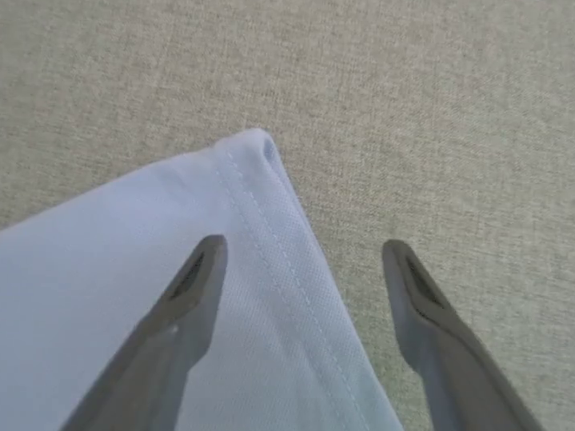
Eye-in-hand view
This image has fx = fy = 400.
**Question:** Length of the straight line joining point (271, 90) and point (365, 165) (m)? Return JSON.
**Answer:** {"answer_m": 0.042}

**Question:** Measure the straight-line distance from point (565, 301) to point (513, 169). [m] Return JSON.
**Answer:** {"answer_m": 0.049}

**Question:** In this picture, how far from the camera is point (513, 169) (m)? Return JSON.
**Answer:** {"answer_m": 0.142}

